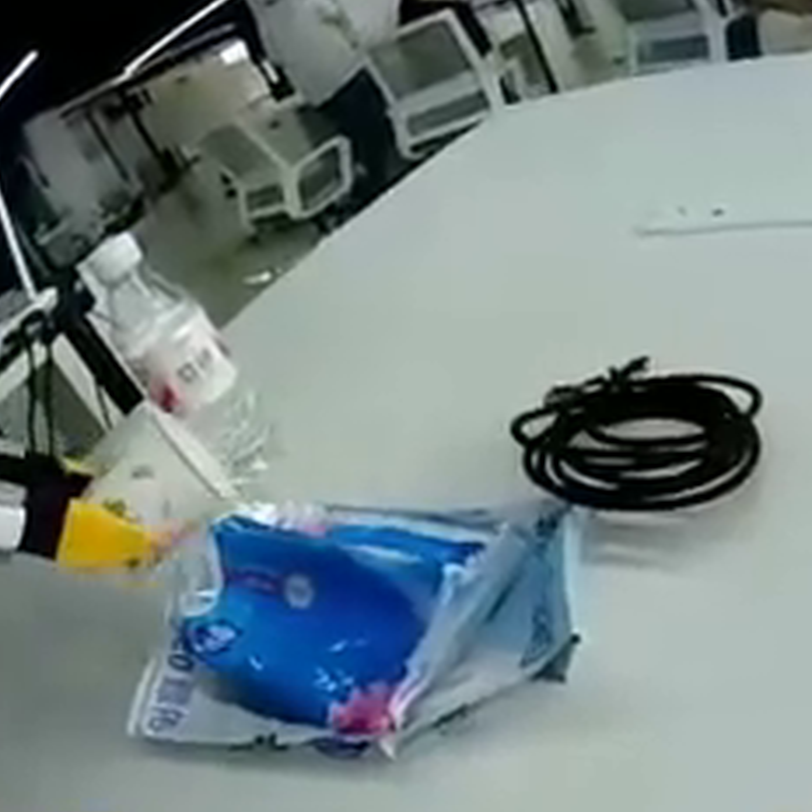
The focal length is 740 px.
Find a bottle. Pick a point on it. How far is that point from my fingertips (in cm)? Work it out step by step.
Where the fingertips would meet: at (483, 806), depth: about 12.8 cm
Bottle: at (159, 330), depth: about 40.7 cm
Forward = object depth - fingertip depth = 40.7 - 12.8 = 27.9 cm
Right of the fingertips: about -16.5 cm
Down from the fingertips: about -15.7 cm
Distance = sqrt(forward^2 + right^2 + down^2) = sqrt(27.9^2 + (-16.5)^2 + (-15.7)^2) = 36.0 cm
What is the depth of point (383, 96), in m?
2.821
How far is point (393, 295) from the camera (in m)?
0.621
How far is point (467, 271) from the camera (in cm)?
59.1
